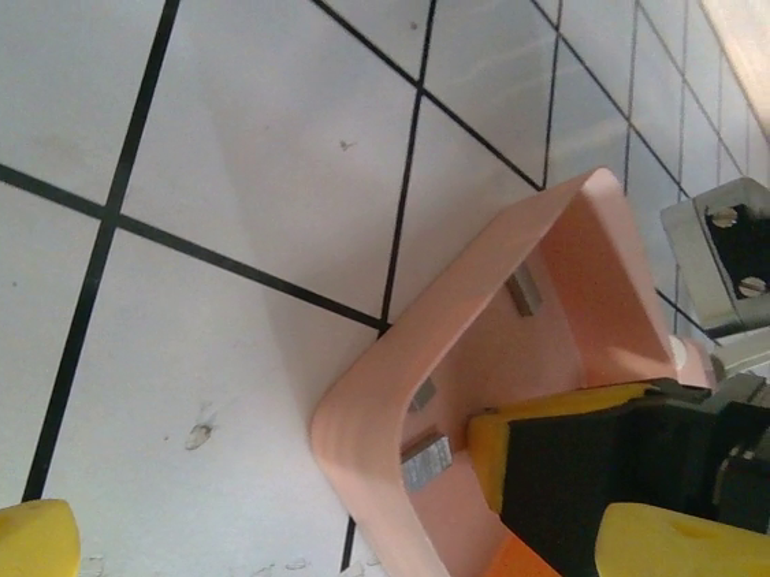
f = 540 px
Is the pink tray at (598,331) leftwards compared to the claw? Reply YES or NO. NO
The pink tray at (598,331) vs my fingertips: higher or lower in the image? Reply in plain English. In the image, the pink tray at (598,331) appears higher than the fingertips.
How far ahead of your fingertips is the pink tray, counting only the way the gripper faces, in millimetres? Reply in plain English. 179 millimeters from the fingertips.
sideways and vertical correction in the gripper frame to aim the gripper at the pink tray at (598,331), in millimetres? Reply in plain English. Move 135 millimeters to the right and 50 millimeters down.
